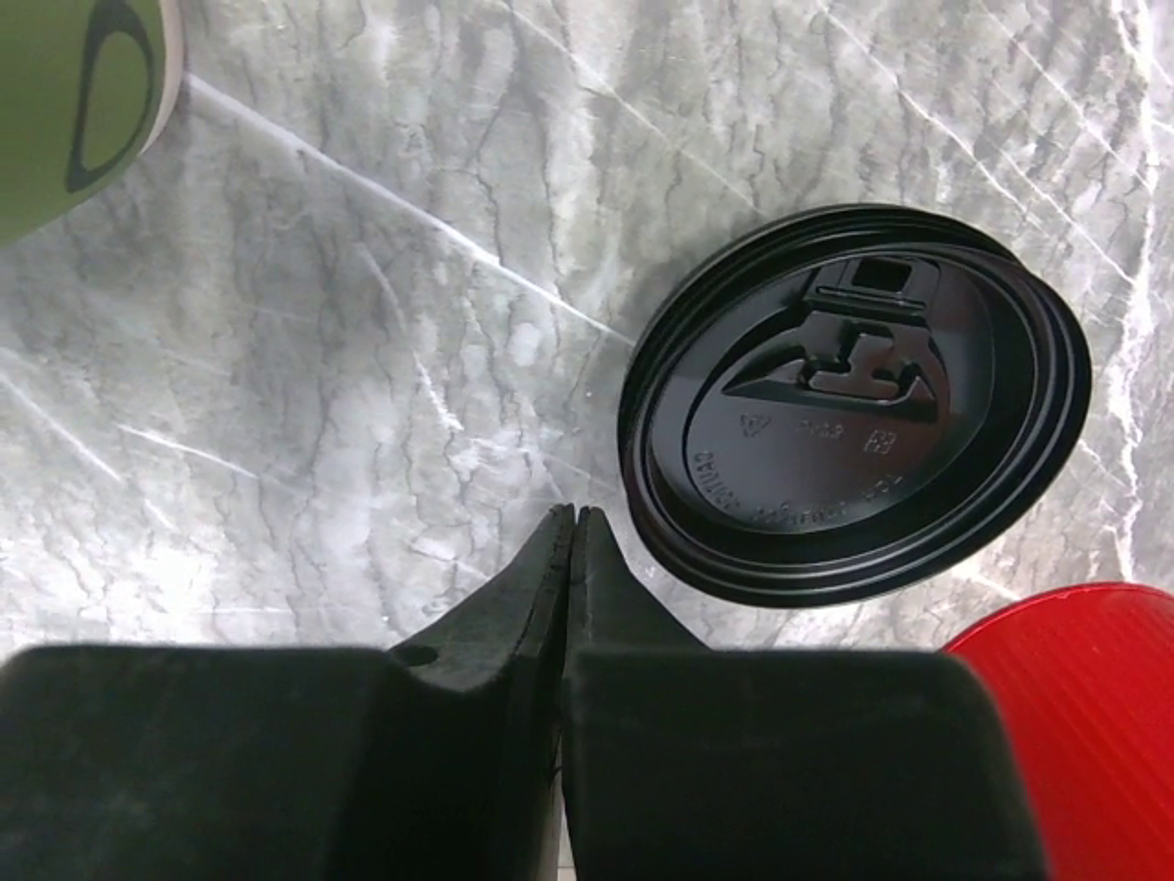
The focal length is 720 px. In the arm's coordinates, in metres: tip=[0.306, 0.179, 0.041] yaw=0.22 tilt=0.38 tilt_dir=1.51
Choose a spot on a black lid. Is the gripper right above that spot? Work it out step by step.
Black lid: at (853, 404)
Spot straight below the gripper: (566, 452)
Error right in the picture ≈ 0.061 m
Error up in the picture ≈ 0.019 m
Picture right, in the arm's axes = (cos(yaw), sin(yaw)) = (cos(0.22), sin(0.22)) = (0.976, 0.218)
Picture up, in the arm's axes = (-sin(yaw), cos(yaw)) = (-0.218, 0.976)
Move = error right × picture right + error up × picture up = 0.061 × (0.976, 0.218) + 0.019 × (-0.218, 0.976) = (0.055, 0.032) m
Goal = tip + move = (0.306, 0.179) + (0.055, 0.032) = (0.361, 0.211) m
Distance to move = √(0.055² + 0.032²) = 0.064 m
Lined up (within 0.02 m)? 0.064 ≥ 0.02, so no
